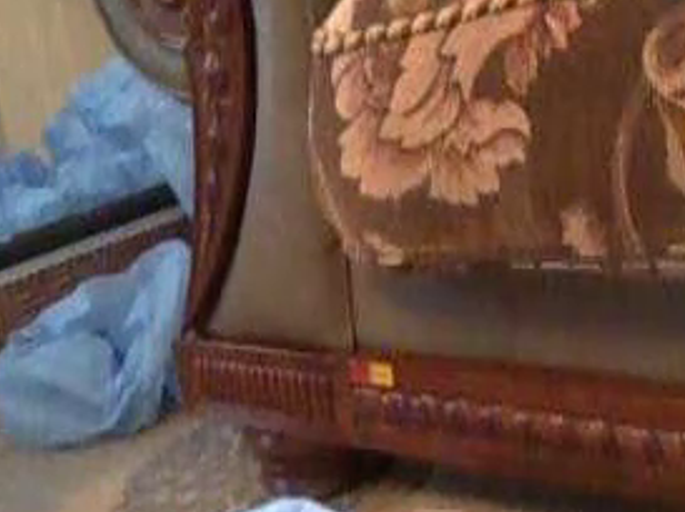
Give me the range from the camera to the spot at pixel (651, 307). Roughly is fine. Reply in plain English.
In camera coordinates, the spot at pixel (651, 307) has a depth of 67 centimetres.
Find the distance between the spot at pixel (207, 264) and the spot at pixel (94, 249). Roughly is fine. Reply in plain English.
Taking depth into account, the spot at pixel (207, 264) and the spot at pixel (94, 249) are 52 centimetres apart.
What's the camera depth reading for the spot at pixel (370, 282)? Roughly is fine. Reply in plain English.
Seen from the camera, the spot at pixel (370, 282) lies at a depth of 84 centimetres.
The spot at pixel (518, 309) closer than 100 centimetres to the lens?
Yep
What's the straight distance from the spot at pixel (518, 309) over to the spot at pixel (651, 307)? Roughly is fine. Reply in plain English.
In the real scene, the spot at pixel (518, 309) and the spot at pixel (651, 307) are separated by 13 centimetres, point to point.
